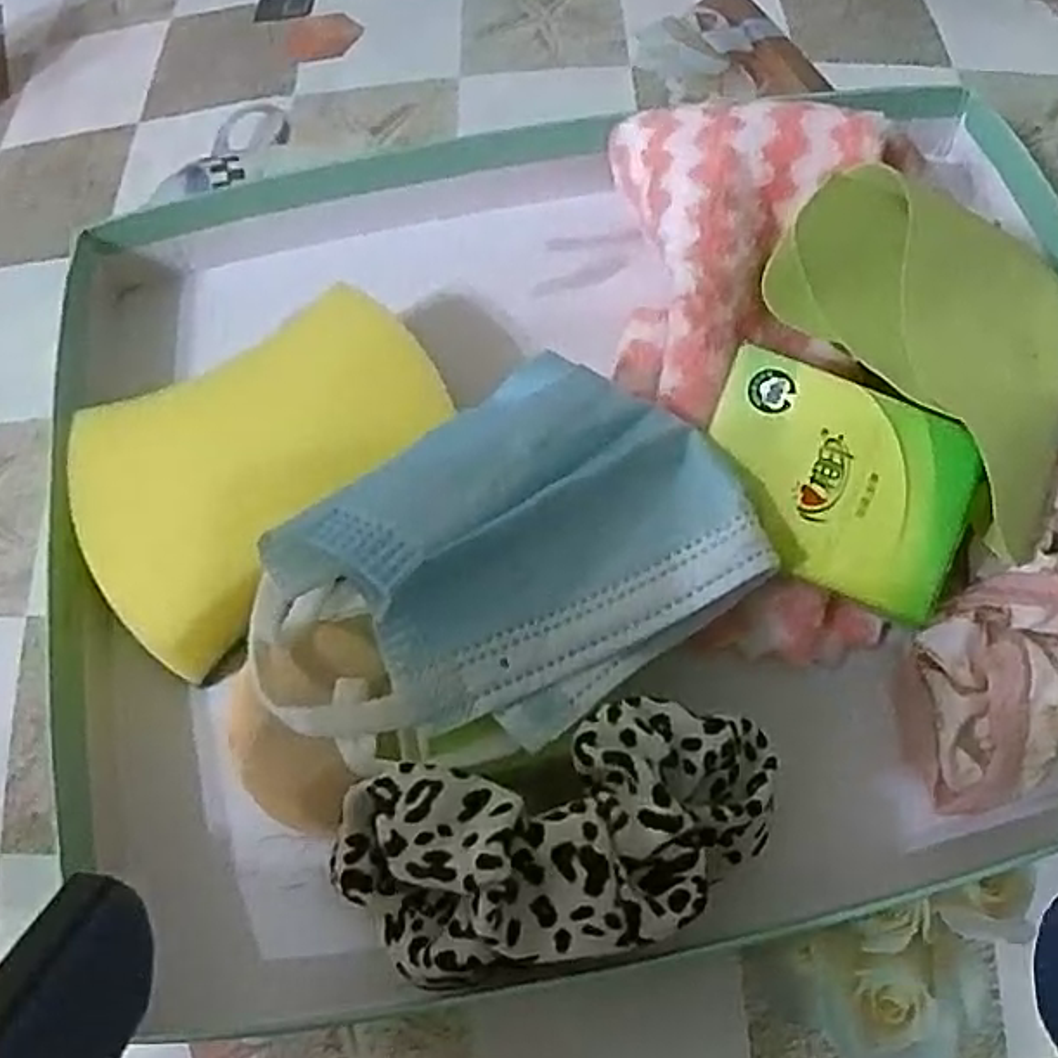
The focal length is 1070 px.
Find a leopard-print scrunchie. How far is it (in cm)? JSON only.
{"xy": [473, 885], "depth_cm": 18.9}
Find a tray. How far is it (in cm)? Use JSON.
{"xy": [501, 245], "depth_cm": 32.1}
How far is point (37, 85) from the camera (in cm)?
37.4
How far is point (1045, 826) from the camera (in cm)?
24.3
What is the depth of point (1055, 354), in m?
0.265
